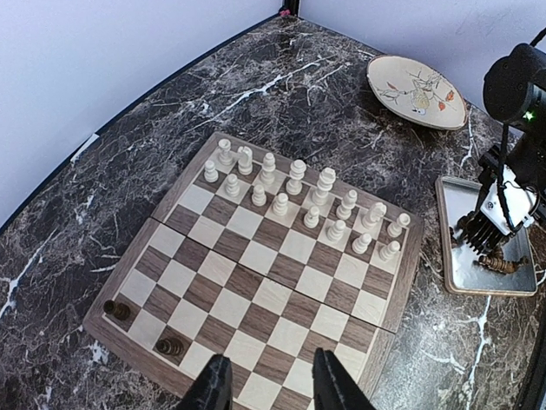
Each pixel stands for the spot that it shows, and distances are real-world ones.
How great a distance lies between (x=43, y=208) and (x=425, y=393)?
1.755ft

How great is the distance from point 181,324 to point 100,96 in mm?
364

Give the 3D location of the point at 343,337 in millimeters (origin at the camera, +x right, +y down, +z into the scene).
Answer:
(67, 126, 260)

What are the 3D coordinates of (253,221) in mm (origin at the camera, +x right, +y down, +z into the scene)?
(-20, 17, 315)

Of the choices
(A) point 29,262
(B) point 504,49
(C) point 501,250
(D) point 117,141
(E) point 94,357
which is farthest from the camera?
(B) point 504,49

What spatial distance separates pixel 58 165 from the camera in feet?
1.265

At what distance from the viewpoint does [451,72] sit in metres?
0.539

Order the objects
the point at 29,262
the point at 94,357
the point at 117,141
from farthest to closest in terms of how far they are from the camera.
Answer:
the point at 117,141, the point at 29,262, the point at 94,357

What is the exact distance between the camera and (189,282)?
0.915 ft

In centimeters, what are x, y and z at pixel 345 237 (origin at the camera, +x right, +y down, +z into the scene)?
(7.8, 3.5, 31.2)

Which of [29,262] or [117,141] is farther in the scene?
[117,141]

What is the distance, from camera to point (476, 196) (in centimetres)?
38.0

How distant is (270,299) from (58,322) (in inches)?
9.85

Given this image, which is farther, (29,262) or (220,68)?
(220,68)

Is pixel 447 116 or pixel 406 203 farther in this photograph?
pixel 447 116

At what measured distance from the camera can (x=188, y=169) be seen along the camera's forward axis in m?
0.344

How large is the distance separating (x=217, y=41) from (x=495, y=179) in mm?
545

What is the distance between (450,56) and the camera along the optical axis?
0.515m

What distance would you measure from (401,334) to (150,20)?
1.836ft

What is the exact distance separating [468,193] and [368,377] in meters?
0.305

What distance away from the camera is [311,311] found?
272mm

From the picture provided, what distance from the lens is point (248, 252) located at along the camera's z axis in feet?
0.979

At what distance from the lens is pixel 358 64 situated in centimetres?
51.5
